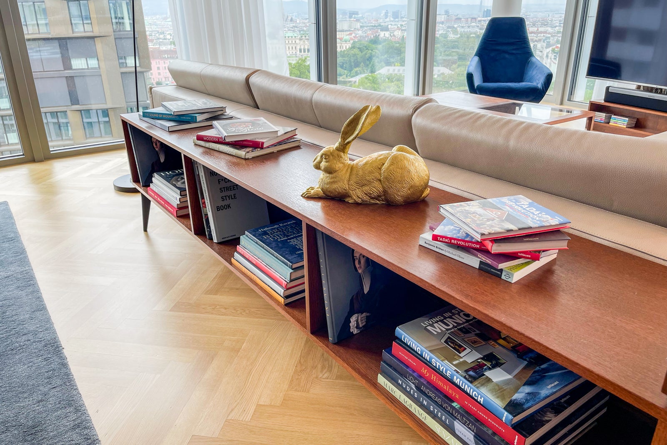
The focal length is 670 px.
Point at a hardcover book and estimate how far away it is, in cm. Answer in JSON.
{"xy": [486, 362], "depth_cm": 141.1}
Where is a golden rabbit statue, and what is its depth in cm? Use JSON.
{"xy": [369, 169], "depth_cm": 163.0}
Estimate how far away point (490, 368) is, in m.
1.394
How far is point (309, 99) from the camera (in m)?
2.395
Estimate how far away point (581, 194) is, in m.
1.589
